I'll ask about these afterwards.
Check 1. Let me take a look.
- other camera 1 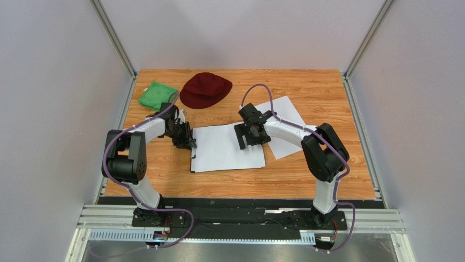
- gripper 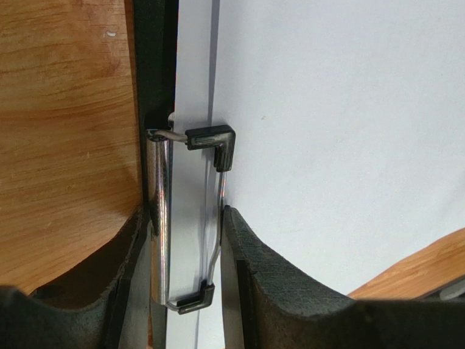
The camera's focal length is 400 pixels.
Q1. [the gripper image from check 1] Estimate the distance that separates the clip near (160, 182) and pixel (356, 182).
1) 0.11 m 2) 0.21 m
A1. 1) 0.11 m

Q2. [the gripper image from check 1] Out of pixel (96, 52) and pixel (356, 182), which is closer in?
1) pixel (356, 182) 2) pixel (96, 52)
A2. 2) pixel (96, 52)

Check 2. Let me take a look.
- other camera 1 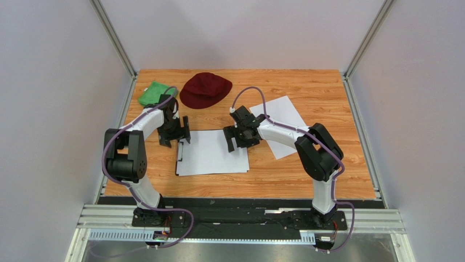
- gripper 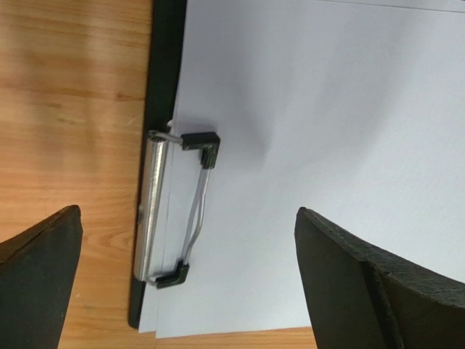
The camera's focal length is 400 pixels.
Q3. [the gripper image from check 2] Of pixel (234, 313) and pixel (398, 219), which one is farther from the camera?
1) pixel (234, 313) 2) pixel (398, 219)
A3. 1) pixel (234, 313)

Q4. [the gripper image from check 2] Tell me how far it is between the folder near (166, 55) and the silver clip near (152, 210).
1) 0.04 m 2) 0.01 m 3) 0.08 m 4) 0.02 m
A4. 3) 0.08 m

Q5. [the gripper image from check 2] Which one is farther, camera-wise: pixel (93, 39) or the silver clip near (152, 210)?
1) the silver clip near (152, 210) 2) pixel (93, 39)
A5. 1) the silver clip near (152, 210)

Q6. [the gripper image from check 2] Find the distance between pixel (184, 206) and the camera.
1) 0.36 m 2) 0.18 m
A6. 2) 0.18 m

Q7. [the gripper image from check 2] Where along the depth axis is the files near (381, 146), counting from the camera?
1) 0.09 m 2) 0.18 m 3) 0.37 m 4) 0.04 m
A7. 2) 0.18 m

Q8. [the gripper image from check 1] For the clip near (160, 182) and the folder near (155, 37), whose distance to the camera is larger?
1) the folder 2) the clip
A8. 2) the clip

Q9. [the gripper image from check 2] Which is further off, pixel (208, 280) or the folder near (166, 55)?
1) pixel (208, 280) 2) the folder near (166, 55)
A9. 1) pixel (208, 280)

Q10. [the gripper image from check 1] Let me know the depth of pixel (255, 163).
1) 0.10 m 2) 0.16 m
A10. 2) 0.16 m

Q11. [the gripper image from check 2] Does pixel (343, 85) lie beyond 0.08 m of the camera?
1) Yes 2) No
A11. 1) Yes

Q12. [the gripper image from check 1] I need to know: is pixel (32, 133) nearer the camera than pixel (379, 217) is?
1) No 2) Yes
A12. 2) Yes

